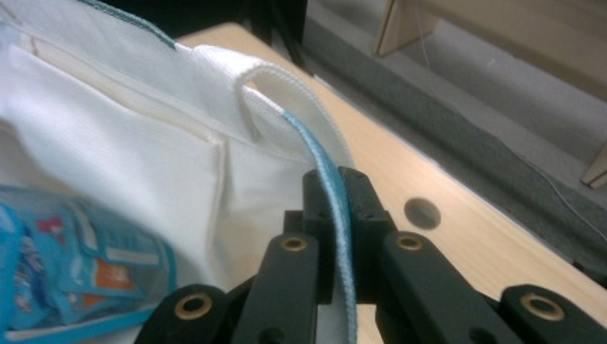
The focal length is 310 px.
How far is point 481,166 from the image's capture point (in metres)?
1.366

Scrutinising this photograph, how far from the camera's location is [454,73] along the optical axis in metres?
1.768

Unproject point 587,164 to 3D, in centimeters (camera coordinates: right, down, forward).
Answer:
(132.0, -4.1, 142.6)

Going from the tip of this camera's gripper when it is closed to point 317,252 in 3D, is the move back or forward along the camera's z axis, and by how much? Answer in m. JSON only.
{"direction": "back", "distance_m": 0.043}

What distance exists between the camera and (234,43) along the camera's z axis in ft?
2.041

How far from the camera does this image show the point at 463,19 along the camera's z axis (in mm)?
1410

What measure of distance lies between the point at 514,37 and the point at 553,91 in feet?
2.252

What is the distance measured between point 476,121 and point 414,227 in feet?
4.523

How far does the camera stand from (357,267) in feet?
0.262

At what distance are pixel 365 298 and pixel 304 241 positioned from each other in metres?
0.025

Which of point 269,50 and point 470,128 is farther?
point 470,128

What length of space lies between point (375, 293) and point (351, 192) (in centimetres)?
2.8

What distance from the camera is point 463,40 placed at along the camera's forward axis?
1987 mm

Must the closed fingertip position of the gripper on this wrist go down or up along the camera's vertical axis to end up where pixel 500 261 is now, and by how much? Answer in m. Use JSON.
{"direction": "down", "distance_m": 0.104}

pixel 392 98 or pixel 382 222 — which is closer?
pixel 382 222

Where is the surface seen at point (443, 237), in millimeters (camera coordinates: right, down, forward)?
(183, 84, 403)

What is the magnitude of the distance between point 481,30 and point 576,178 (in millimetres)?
777

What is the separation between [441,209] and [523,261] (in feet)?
0.372

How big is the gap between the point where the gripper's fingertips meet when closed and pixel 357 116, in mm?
437

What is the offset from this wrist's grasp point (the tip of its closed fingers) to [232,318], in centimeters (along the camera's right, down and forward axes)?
(-2.3, 2.1, -5.1)

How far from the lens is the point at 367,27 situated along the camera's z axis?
1.994m

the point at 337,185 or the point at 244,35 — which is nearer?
the point at 337,185

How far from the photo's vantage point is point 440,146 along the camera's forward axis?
1.418m

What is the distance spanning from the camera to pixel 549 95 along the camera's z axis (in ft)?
5.625

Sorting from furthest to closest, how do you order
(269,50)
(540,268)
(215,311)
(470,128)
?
(470,128)
(269,50)
(540,268)
(215,311)

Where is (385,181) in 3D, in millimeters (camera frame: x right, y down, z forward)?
(121, 12, 452)

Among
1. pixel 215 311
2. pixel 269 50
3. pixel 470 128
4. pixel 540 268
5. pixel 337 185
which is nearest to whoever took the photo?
pixel 215 311
